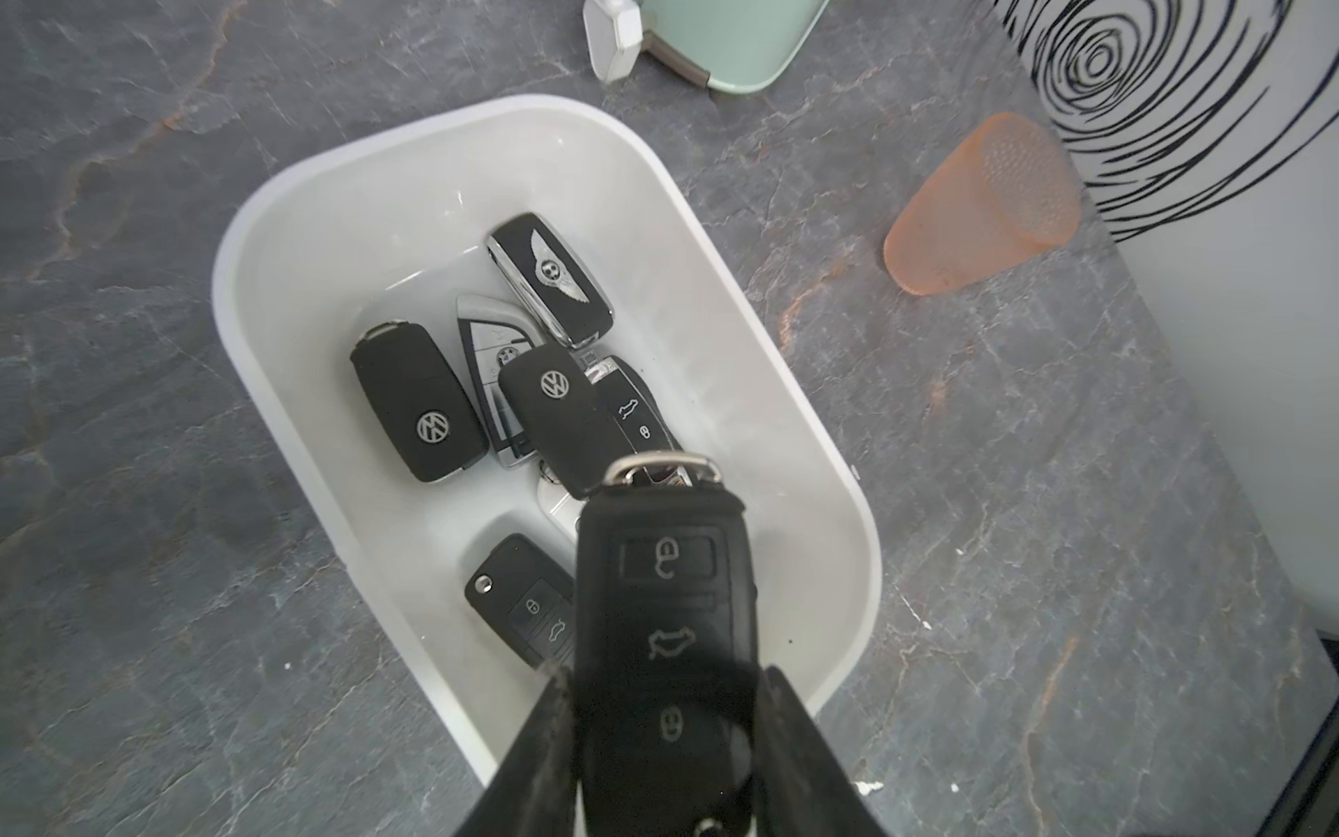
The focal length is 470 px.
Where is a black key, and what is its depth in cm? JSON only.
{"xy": [546, 274], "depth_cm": 22.0}
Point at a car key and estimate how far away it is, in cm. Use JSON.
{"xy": [415, 396], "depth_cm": 19.5}
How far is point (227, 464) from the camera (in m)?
0.187
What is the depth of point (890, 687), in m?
0.254
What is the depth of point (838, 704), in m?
0.243
